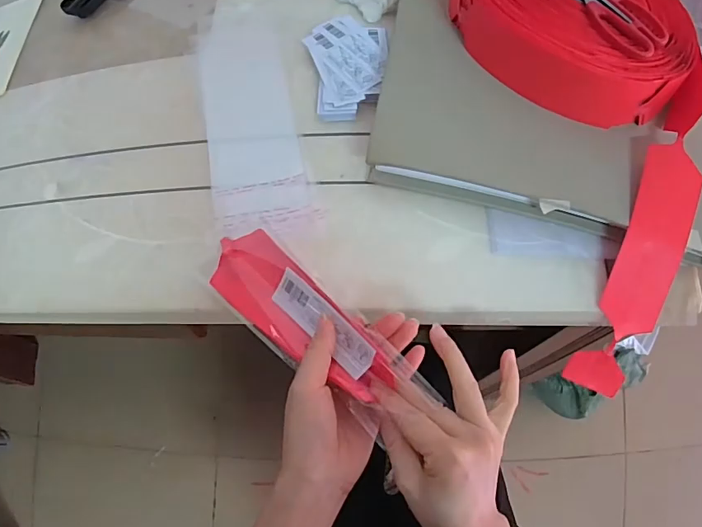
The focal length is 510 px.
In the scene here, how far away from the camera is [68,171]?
44.7 cm

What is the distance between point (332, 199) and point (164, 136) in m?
0.178

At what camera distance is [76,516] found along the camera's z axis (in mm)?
991

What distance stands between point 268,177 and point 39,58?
0.370 metres

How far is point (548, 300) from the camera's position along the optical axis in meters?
0.405

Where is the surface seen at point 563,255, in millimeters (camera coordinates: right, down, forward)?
(188, -10, 420)

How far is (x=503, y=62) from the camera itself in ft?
1.404

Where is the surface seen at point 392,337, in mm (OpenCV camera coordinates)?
(29, 52, 355)

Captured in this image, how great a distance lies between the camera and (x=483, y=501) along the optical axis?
0.297 meters

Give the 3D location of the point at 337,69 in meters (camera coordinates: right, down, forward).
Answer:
(-0.009, -0.188, 0.468)

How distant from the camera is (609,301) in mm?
395

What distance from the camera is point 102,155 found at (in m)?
0.451

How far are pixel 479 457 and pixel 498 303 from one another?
0.148m

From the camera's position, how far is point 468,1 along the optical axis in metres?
0.410

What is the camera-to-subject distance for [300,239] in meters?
0.418
